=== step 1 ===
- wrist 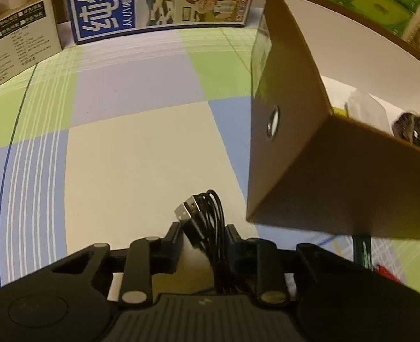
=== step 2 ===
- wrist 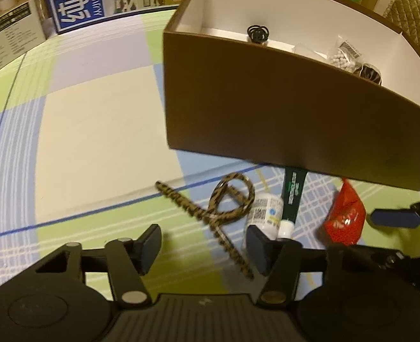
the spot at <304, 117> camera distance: 16.3 centimetres
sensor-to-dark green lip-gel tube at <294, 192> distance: 20.9 centimetres
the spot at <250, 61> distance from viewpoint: 12.9 centimetres
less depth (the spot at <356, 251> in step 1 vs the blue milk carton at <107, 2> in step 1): the spot at <356, 251> in step 1
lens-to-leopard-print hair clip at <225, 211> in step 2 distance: 20.3 centimetres
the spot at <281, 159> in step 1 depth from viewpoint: 12.7 centimetres
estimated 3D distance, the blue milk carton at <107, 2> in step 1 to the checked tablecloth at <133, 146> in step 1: 22.1 centimetres
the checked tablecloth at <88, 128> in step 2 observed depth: 22.6 centimetres
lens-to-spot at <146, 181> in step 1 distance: 18.9 centimetres
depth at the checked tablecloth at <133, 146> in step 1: 20.4 centimetres
